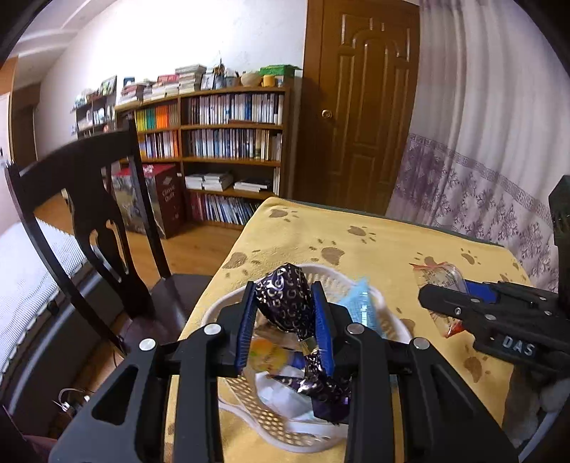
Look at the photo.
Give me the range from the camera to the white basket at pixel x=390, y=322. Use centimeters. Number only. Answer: 18.8
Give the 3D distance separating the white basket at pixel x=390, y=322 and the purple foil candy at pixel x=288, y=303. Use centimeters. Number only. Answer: 14.4
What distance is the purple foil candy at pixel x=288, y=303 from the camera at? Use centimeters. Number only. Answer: 10.7
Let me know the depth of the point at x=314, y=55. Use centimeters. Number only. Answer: 117.0
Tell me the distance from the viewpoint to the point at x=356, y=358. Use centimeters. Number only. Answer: 6.4
